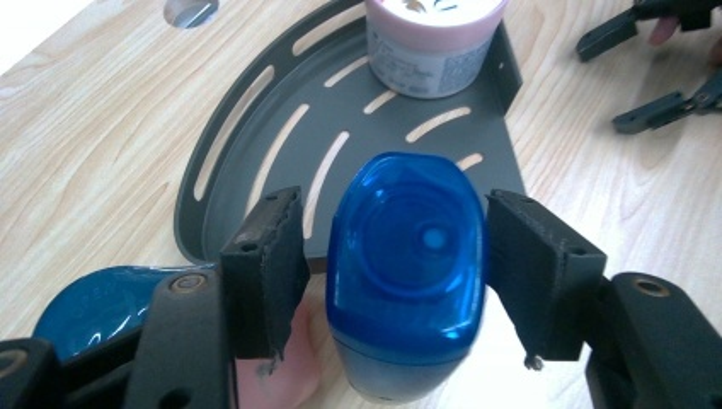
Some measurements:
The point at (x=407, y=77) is 2.4 centimeters above the table.
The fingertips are 12.9 centimeters off the table.
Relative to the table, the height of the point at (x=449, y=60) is 4.4 centimeters.
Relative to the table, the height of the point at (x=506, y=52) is 3.6 centimeters.
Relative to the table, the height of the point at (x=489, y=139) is 0.0 centimeters.
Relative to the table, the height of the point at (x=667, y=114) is 3.0 centimeters.
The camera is 23.7 centimeters above the table.
